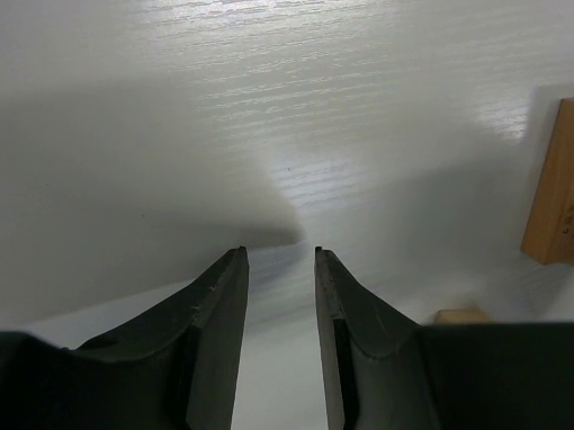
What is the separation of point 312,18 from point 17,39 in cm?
7.5

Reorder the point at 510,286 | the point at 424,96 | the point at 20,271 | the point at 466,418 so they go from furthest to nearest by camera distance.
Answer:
the point at 510,286 > the point at 424,96 > the point at 20,271 > the point at 466,418

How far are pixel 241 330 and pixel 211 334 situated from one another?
0.051m

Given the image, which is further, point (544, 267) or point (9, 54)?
point (544, 267)

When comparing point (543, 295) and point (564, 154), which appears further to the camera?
point (543, 295)

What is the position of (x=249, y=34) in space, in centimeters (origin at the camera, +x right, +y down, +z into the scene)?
(-1.0, -5.0, 12.0)

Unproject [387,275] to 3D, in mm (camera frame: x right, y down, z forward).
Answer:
(42, 25, 184)

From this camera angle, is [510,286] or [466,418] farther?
[510,286]

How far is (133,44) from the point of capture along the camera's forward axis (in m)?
0.111

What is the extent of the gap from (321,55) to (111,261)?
8.9cm

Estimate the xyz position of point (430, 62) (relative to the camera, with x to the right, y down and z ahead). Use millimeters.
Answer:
(48, -51, 146)

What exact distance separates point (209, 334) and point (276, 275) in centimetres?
6.8

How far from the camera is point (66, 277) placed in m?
0.132

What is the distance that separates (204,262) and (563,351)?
12.5 cm

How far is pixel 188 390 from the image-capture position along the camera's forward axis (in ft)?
0.259

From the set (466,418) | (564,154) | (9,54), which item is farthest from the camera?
(564,154)

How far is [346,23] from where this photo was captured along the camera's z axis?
129 mm

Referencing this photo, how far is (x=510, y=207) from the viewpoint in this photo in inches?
7.65

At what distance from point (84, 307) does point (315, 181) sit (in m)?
0.084

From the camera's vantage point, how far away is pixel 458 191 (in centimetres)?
17.8

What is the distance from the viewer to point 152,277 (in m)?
0.143

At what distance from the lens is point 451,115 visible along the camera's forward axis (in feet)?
0.521

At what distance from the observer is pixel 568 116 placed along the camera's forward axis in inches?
6.90
